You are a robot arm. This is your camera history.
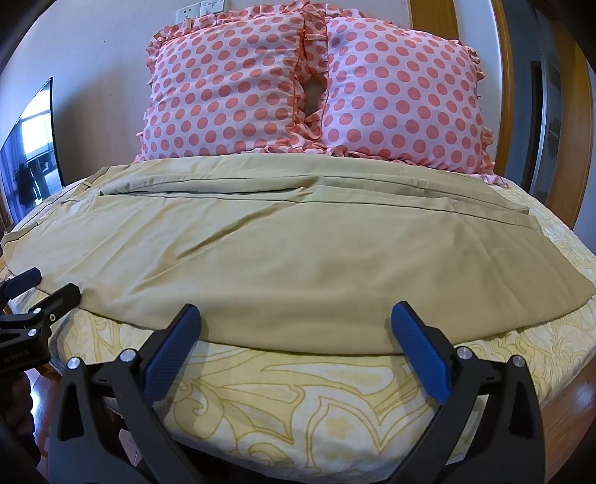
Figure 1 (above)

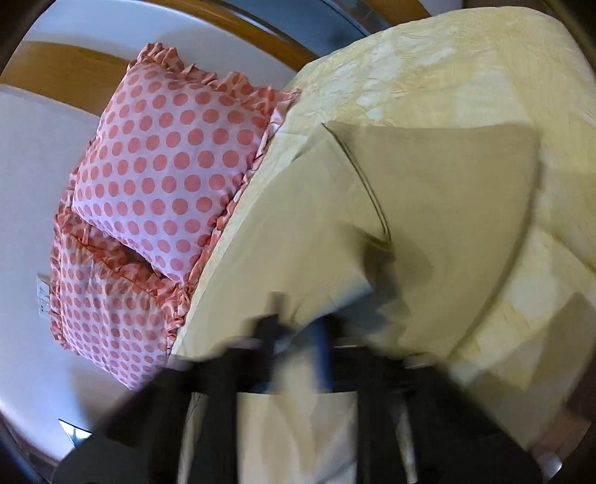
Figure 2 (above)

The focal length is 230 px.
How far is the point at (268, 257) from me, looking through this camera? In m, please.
0.198 m.
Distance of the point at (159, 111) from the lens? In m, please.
0.295 m.
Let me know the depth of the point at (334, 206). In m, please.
0.151 m.
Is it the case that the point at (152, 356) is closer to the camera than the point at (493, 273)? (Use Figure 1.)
Yes.
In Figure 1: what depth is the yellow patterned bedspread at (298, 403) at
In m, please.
0.077 m.
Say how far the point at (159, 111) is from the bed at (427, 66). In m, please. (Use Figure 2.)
0.395 m.
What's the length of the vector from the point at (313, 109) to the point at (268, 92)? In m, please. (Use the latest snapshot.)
0.190 m.
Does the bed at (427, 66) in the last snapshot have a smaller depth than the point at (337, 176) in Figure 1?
Yes.
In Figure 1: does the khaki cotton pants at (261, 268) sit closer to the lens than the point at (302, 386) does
No.
